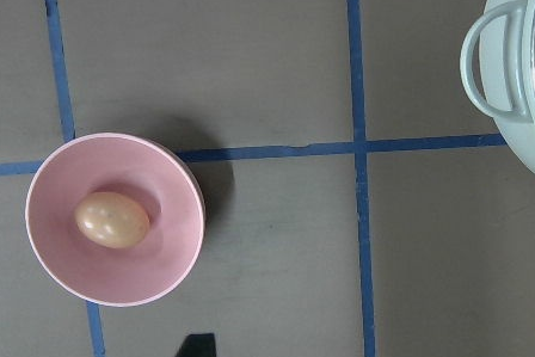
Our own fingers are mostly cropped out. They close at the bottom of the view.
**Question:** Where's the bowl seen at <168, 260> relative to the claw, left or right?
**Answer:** Confirmed: left.

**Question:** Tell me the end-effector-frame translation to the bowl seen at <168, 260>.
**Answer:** Move 15.1 centimeters to the left, 6.5 centimeters down and 28.4 centimeters forward.

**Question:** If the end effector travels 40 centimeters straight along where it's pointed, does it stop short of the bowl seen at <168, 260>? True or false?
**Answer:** False.

